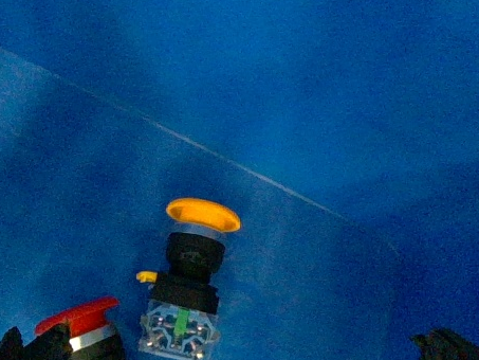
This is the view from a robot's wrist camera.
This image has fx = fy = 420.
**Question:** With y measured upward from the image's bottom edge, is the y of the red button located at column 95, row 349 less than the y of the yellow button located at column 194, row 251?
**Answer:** yes

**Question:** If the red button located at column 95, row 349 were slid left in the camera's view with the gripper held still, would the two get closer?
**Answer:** no

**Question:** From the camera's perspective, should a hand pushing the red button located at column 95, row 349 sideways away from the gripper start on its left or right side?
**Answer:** right

